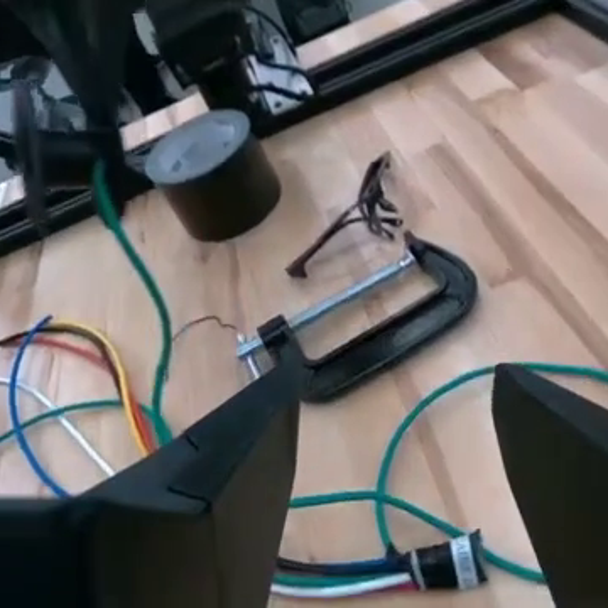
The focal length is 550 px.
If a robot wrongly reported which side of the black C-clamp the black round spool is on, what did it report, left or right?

right

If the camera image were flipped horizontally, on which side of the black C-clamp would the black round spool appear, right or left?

right

